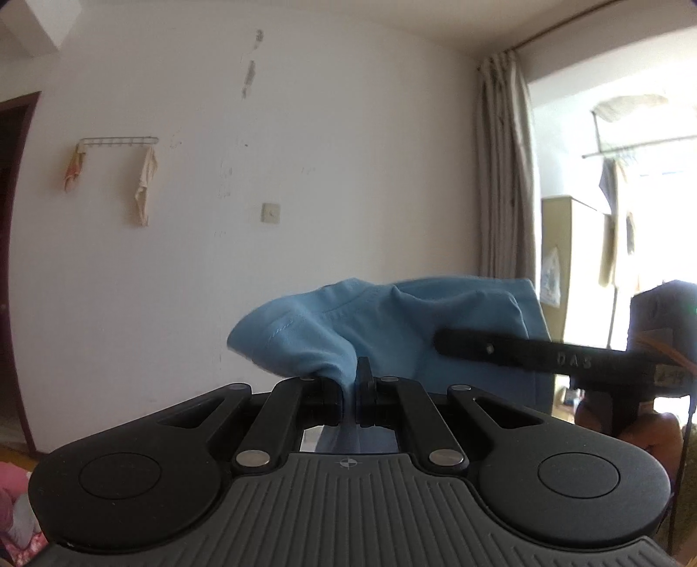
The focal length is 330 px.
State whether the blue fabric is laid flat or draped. Draped
Q: distance between the wall at (305, 196) and the spot at pixel (274, 415)? No need to be exact. Tell me briefly. Approximately 48 in.
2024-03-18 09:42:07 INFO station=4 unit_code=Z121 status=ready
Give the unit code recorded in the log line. Z121
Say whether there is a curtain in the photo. Yes, there is.
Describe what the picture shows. A black gripper is in front of a draped piece of blue fabric in a pale-walled room, with a curtain and a bright area on the right and a small rack on the wall at the left.
